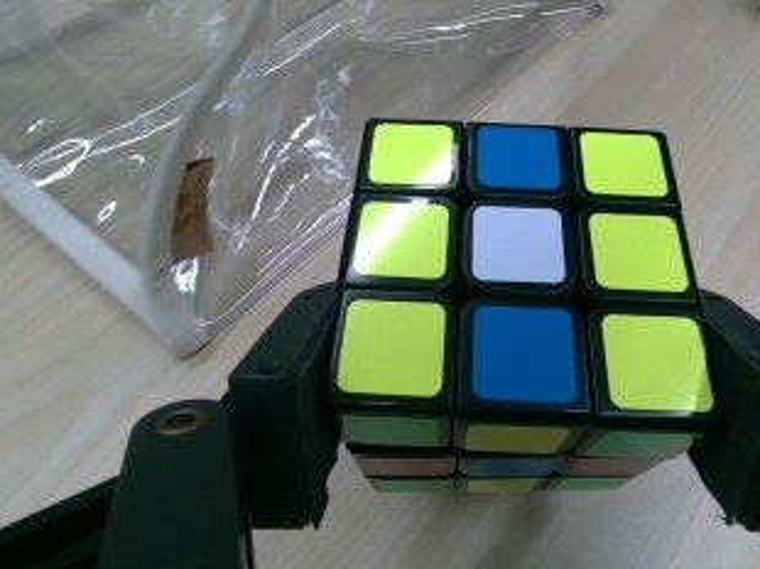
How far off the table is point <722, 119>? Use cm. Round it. 0
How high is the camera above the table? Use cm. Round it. 15
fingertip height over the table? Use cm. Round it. 5
